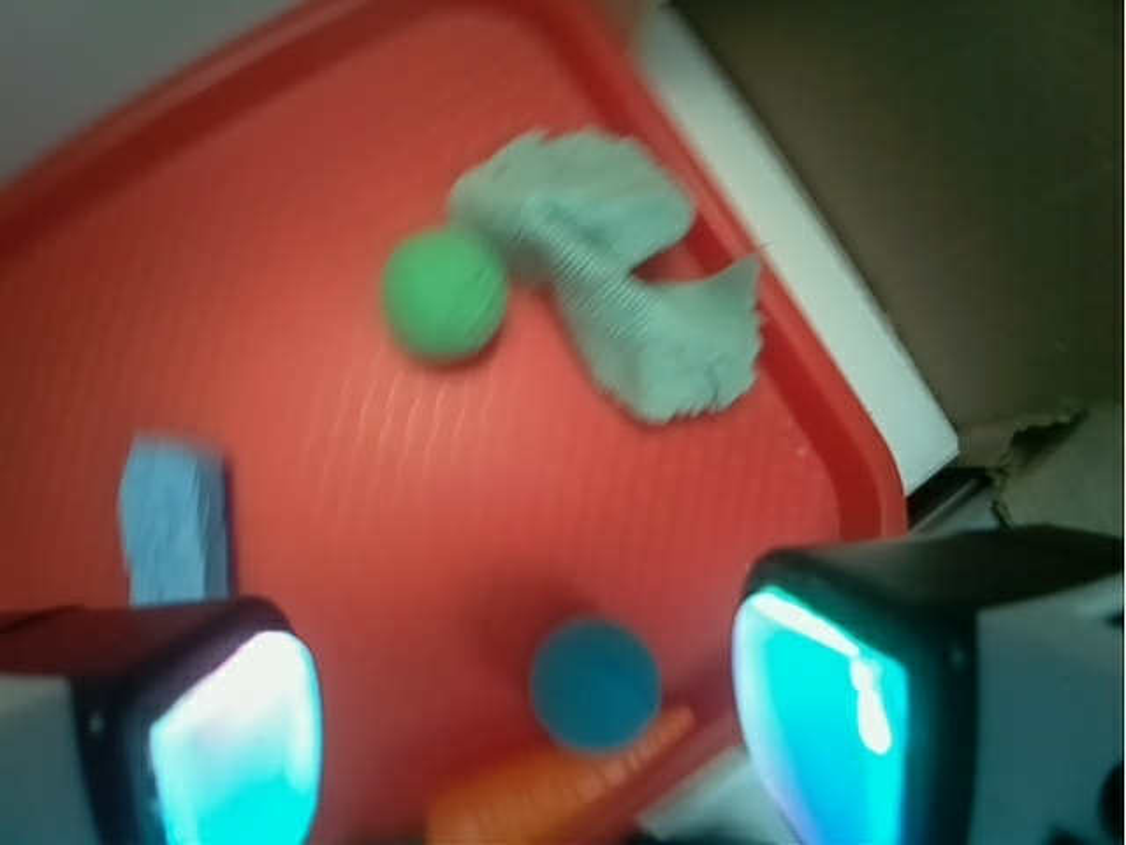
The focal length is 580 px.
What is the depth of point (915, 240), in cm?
19.7
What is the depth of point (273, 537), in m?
0.194
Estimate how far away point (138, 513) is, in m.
0.175
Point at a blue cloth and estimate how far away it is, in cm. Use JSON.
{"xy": [173, 483], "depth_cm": 17.7}
